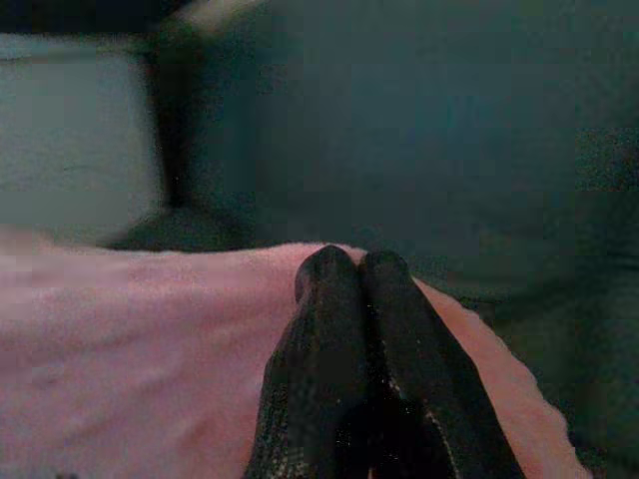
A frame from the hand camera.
Query: Does the pink cloth at column 129, row 349 appear deeper in the image than the spot at pixel column 395, row 349?
Result: Yes
Query: From the camera, how far is the spot at pixel column 519, row 165 (centimetres)?
Result: ~46.5 centimeters
Query: which is nearer, the spot at pixel column 330, row 332 or the spot at pixel column 129, row 402
Result: The spot at pixel column 330, row 332
Query: Tell me whether the spot at pixel column 323, row 342 is closer to the camera than the spot at pixel column 541, row 241.
Result: Yes
Query: What is the distance between the camera and the spot at pixel column 113, row 339 (centimetres)?
Result: ~10.1 centimeters
